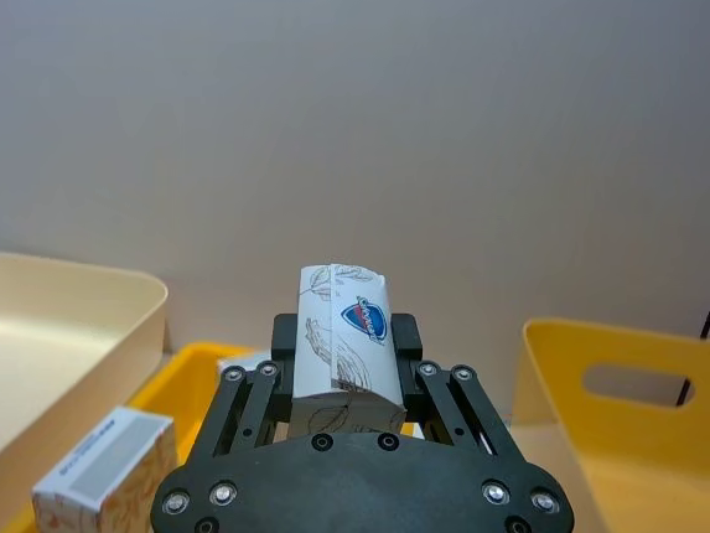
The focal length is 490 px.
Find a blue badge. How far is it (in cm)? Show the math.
Position in the image: (367, 316)
Edges: (352, 306), (386, 331)
Apparent span = √((386 − 352)² + (331 − 306)²) = 42 px
Physical span ≈ 1.4 cm
Depth = focal length × physical span ÷ apparent span = 490 × 1.4 ÷ 42 = 16.3 cm
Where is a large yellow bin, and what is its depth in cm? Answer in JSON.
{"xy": [628, 461], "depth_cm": 38.9}
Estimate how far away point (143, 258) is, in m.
0.480
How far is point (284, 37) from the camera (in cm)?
38.6
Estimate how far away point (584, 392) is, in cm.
38.4
